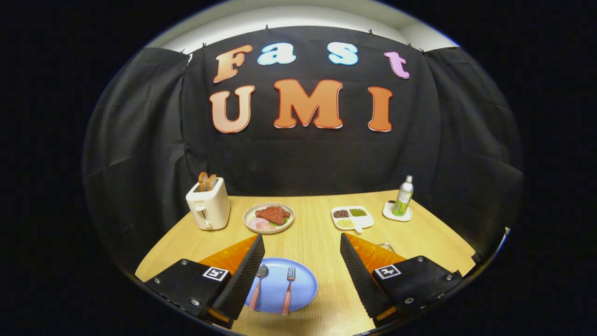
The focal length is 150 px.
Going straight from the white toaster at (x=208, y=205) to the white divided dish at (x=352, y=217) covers 51.3 centimeters.
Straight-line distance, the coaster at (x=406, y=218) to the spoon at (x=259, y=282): 56.8 centimeters.
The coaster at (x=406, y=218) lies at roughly 48.5 centimeters from the camera.
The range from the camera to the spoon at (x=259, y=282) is 26.4 centimeters.
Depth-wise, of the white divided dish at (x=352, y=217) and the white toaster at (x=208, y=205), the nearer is the white toaster.
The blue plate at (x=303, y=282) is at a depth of 27.2 centimeters.
